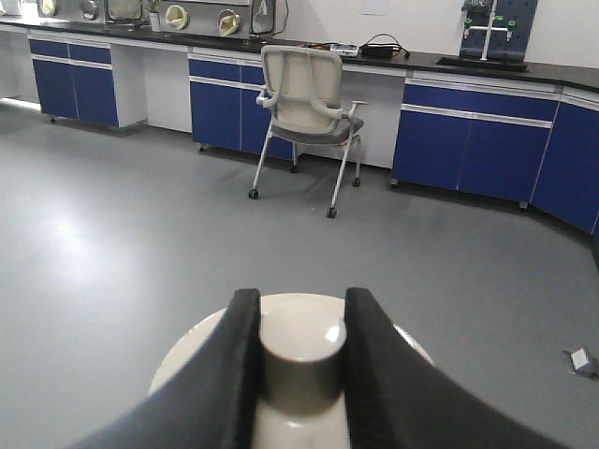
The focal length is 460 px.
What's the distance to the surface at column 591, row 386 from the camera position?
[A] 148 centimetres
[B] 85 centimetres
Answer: A
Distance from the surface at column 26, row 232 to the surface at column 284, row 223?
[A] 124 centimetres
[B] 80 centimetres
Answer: A
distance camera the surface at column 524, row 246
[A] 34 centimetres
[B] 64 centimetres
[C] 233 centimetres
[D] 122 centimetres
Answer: C
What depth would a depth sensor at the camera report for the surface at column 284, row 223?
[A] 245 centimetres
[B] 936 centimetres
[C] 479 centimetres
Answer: A
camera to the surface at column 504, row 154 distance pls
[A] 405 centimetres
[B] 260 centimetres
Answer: B
